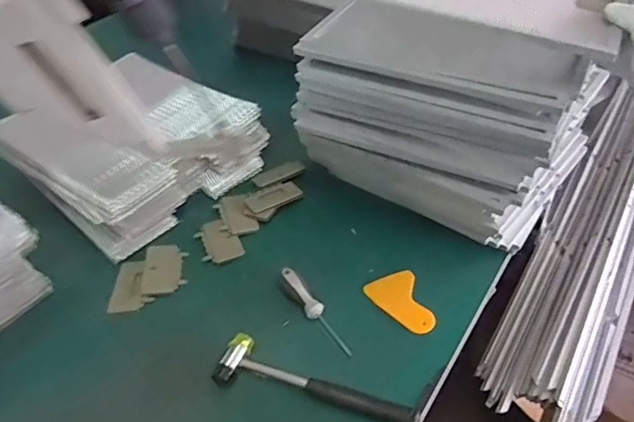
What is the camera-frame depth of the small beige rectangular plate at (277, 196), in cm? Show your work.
Edge pixels: (246, 207), (300, 188)
Actual size parallel to the image plane ~ 9.1 cm
Size in pixels = sqrt((300 - 246)**2 + (207 - 188)**2) = 57 px
Focal length ~ 520 px
Distance from the camera = focal length * actual size / size in pixels = 520 * 9.1 / 57 = 83.0 cm
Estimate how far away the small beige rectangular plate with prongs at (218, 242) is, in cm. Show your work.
Edge pixels: (212, 220), (226, 263)
Actual size parallel to the image plane ~ 6.7 cm
Size in pixels = sqrt((226 - 212)**2 + (263 - 220)**2) = 45 px
Distance from the camera = focal length * actual size / size in pixels = 520 * 6.7 / 45 = 77.4 cm
